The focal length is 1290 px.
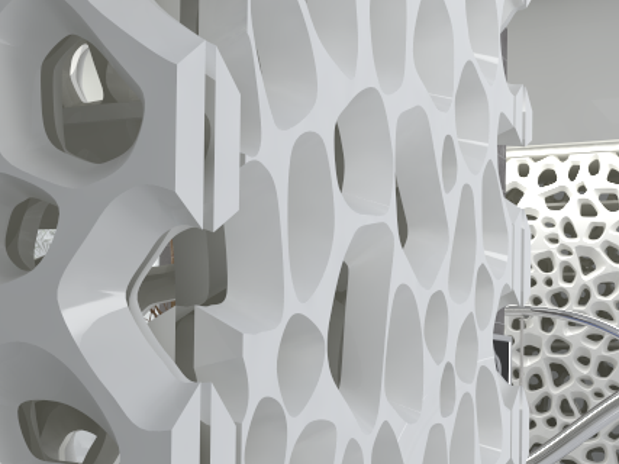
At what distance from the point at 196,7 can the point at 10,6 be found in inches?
7.6

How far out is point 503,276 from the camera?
2.04m

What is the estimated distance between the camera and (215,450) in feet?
3.62

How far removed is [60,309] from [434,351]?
763 millimetres

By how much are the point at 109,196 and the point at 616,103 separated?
7.61 m

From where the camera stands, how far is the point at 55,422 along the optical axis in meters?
2.43

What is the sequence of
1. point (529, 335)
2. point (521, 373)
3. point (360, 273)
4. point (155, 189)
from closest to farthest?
point (155, 189), point (360, 273), point (521, 373), point (529, 335)

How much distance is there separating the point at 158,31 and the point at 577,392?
7872 mm

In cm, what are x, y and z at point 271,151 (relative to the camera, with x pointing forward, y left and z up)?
(123, 4, 8)

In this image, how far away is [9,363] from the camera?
112 cm

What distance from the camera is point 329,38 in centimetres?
146

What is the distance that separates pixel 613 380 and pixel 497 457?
6.82m

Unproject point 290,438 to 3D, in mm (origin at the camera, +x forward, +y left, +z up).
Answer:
(1253, 18, -203)

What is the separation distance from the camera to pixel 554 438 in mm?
3436

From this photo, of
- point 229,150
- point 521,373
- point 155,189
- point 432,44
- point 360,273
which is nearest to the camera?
point 155,189

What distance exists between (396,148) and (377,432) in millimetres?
407

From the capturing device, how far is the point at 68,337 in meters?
1.08

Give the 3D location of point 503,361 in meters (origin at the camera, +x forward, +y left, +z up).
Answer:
(5.06, -0.76, -0.51)

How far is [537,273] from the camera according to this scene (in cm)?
883

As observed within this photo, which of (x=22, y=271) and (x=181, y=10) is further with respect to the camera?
(x=181, y=10)

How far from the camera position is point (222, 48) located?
3.95ft

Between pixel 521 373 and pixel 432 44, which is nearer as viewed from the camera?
pixel 432 44
